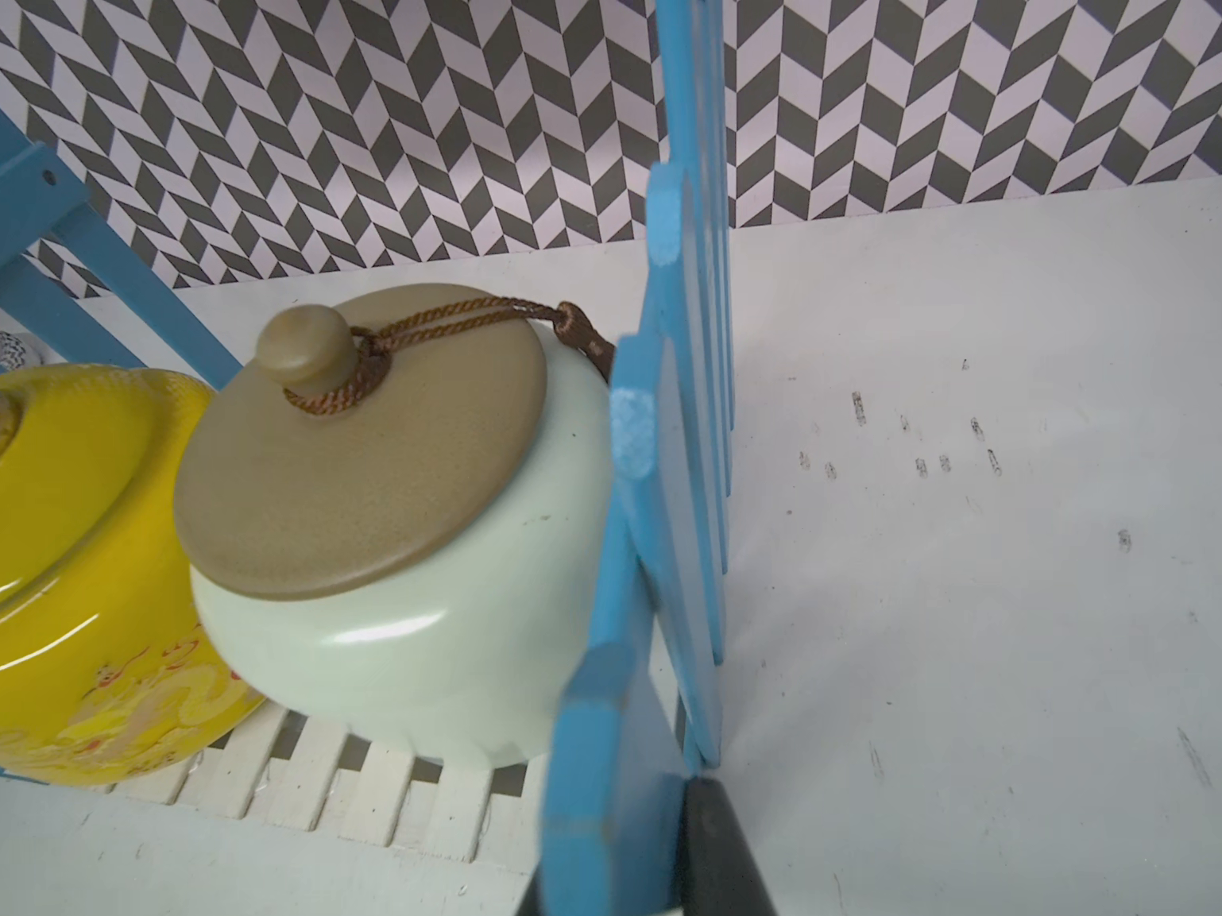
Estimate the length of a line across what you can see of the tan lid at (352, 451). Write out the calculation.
Real size: about 9.1 cm
Opposite edges: (251, 594), (470, 287)
Size in the image = sqrt((470 - 251)^2 + (594 - 287)^2) = 377 px
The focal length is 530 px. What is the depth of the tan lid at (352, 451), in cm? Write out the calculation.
Distance = focal length * real size / size in the image = 530 * 9.1 / 377 = 12.8 cm
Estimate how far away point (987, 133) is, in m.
0.32
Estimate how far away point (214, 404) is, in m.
0.14
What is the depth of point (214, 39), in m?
0.32
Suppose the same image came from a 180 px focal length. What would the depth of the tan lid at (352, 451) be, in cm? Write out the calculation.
Distance = focal length * real size / size in the image = 180 * 9.1 / 377 = 4.3 cm
